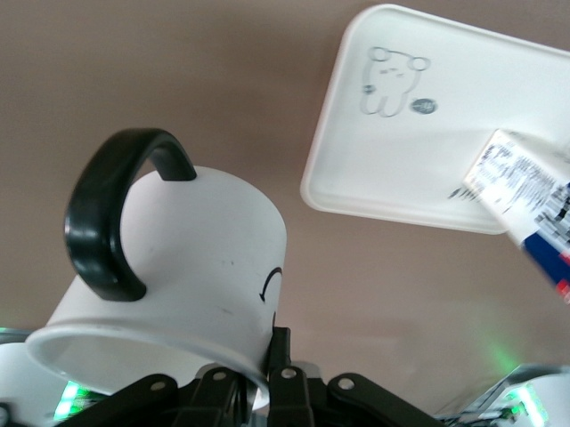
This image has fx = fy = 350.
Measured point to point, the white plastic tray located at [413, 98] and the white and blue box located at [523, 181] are 135 mm apart.
